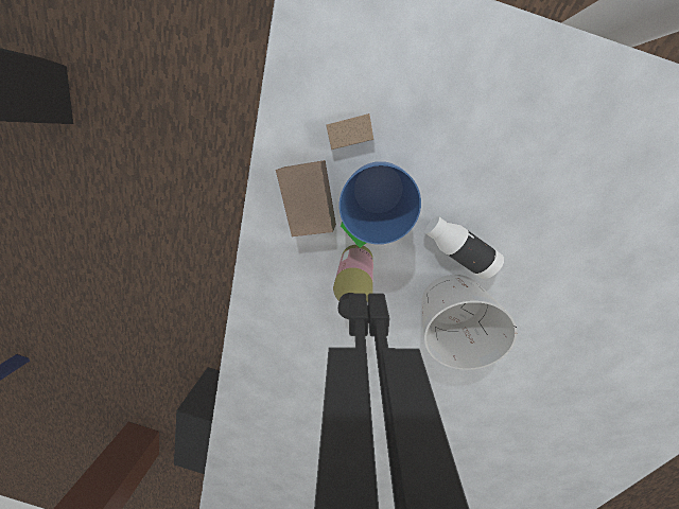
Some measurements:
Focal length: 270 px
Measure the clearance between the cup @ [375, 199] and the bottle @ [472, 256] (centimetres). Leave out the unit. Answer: 4.9
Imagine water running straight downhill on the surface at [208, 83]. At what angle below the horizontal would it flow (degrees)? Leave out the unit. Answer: 0
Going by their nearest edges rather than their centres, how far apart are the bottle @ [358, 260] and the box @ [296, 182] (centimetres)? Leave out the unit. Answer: 4.2
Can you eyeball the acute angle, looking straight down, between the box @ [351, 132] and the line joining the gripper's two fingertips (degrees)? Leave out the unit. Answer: 12
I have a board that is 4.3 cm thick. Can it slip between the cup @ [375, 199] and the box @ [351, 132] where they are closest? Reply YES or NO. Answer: NO
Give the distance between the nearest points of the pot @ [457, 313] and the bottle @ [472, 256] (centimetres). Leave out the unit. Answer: 1.2
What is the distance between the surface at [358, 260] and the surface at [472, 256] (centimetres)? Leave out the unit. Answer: 15.9
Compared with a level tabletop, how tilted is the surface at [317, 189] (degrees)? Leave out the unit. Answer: 0
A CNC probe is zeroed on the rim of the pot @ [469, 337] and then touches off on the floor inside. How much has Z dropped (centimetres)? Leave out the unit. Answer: 8.9
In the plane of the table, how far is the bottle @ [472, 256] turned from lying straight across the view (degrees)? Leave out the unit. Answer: 33
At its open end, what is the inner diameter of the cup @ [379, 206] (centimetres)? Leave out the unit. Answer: 8.7
